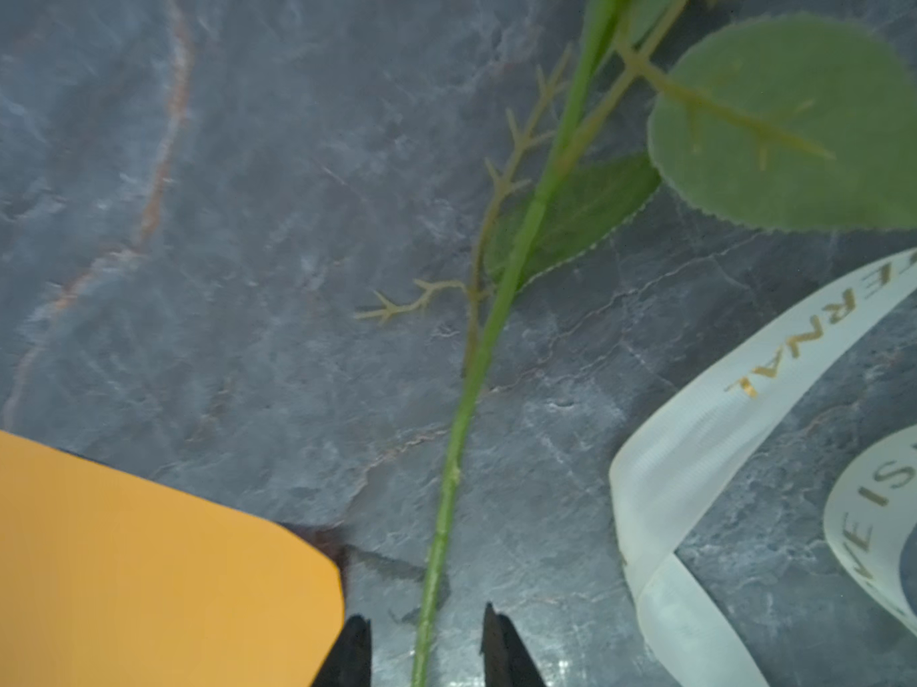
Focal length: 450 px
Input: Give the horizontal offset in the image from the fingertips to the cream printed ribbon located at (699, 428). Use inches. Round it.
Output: 3 in right.
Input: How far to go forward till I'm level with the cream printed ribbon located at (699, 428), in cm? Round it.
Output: 4 cm.
